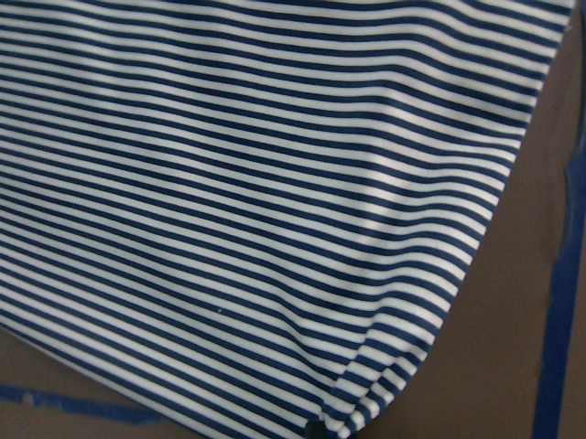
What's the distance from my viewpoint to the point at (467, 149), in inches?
7.9 in.
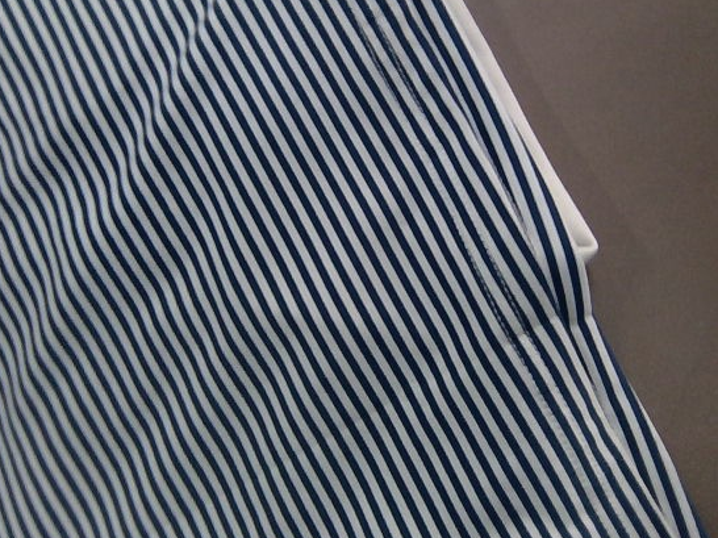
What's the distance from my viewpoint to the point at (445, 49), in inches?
8.9 in.
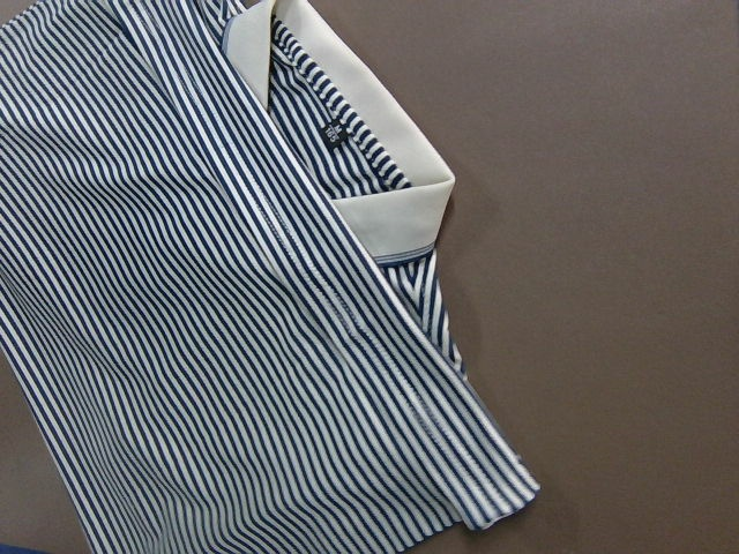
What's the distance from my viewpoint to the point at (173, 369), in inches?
14.5 in.
